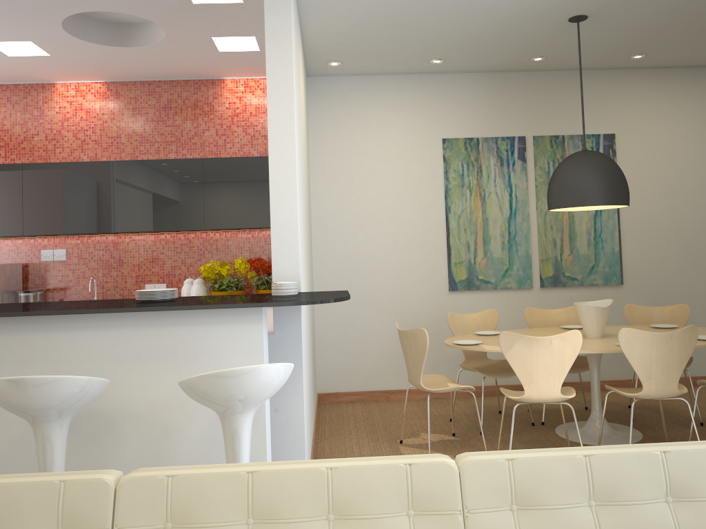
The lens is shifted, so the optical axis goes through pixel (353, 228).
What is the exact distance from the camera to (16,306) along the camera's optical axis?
3.09 metres

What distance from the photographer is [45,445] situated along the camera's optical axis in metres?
2.36

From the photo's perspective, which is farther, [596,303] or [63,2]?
[596,303]

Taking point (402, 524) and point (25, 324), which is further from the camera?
point (25, 324)

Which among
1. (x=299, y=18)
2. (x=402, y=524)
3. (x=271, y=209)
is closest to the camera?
(x=402, y=524)

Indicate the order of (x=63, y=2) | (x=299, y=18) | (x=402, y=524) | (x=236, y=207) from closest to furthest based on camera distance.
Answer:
1. (x=402, y=524)
2. (x=63, y=2)
3. (x=299, y=18)
4. (x=236, y=207)

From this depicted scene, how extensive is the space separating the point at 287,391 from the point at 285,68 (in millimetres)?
1833

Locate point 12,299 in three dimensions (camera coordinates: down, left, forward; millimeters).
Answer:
(646, 3108, 5564)

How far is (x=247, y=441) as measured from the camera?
241cm

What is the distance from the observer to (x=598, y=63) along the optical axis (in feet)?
19.5

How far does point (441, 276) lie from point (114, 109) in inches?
141

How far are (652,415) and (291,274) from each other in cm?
349

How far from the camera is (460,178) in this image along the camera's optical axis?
6.00m

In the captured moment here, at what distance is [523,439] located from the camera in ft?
14.9

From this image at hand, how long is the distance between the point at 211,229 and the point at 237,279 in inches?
20.2

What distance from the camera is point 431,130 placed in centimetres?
603

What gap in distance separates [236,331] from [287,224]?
842mm

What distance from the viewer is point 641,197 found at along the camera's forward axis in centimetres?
608

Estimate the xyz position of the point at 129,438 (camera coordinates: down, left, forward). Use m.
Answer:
(0.95, 1.01, 2.76)

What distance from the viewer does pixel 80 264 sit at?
5.85 metres

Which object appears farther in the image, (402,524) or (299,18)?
(299,18)

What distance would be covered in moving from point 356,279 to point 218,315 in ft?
10.5

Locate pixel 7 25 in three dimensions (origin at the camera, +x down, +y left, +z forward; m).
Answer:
(-1.50, 2.55, 4.51)
